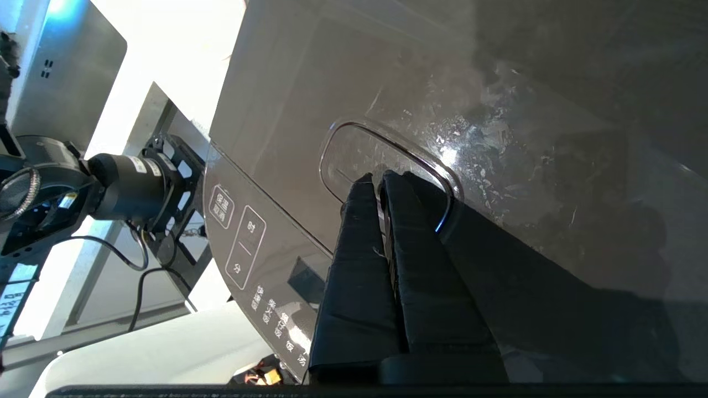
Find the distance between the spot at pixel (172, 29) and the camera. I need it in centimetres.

55.3 centimetres.

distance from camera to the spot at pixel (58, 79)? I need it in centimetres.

89.7 centimetres.

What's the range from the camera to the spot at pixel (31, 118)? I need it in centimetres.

92.0 centimetres.

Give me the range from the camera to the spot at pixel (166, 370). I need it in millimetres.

222 millimetres.

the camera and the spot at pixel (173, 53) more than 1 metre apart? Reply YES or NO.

NO.

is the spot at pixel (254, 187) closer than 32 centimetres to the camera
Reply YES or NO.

YES.

